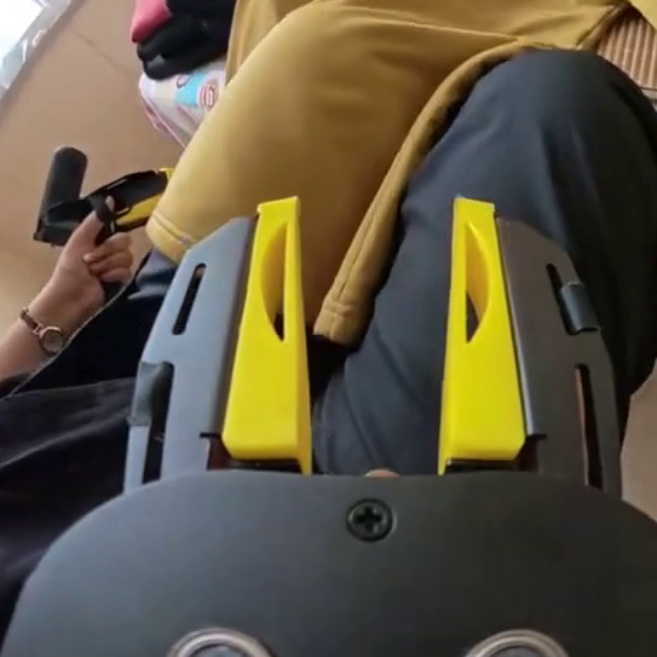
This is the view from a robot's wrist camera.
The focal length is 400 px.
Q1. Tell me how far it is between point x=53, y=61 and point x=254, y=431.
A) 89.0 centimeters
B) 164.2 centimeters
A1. B)

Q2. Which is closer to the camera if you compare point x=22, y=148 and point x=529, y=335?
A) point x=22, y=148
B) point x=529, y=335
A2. B)

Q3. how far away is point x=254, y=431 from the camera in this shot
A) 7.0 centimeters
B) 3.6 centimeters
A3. A)

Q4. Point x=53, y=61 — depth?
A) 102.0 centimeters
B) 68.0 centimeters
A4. A)

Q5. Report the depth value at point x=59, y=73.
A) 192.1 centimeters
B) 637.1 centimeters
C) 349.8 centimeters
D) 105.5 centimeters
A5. D)

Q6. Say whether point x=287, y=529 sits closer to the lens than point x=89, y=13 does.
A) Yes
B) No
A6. A)

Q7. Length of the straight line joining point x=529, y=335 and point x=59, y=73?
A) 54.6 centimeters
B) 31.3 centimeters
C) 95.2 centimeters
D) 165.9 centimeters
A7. D)

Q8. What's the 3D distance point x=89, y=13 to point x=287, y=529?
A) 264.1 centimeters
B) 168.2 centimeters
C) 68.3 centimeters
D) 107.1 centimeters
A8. B)

